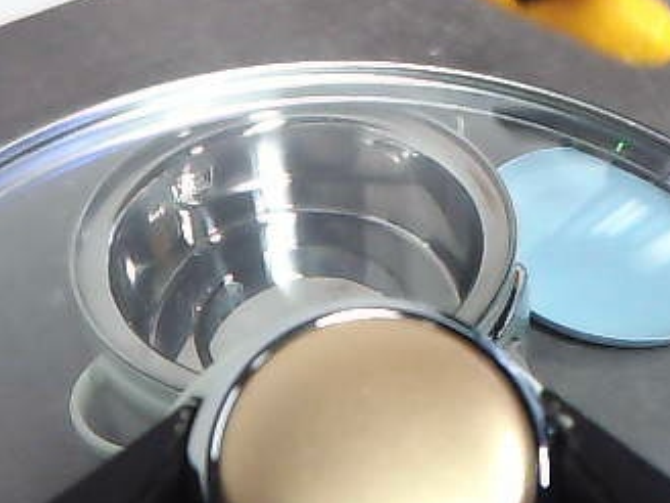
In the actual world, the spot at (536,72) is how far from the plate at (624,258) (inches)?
8.9 inches
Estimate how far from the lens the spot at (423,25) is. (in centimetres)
84.4 centimetres
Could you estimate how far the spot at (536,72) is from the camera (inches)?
31.1 inches
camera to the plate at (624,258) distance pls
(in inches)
24.9 inches
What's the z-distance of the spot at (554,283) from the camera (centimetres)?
62.2 centimetres
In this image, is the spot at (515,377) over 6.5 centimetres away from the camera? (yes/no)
yes
